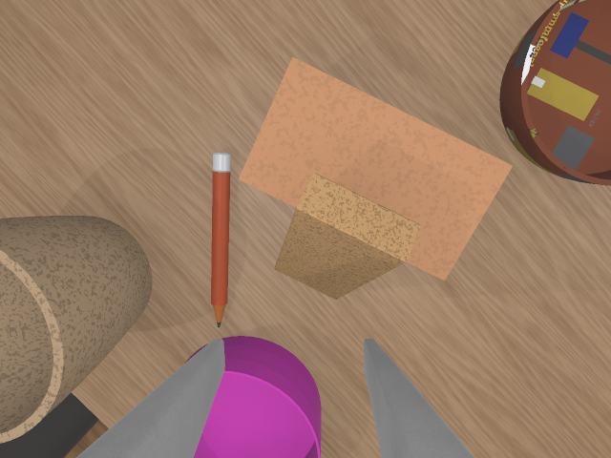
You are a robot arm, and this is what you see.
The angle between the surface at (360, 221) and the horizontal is 31 deg.
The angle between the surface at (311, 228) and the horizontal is 59 deg.
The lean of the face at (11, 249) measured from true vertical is 1 deg.
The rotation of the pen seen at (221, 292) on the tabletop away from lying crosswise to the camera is 87 deg.
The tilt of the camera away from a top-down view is 11 deg.
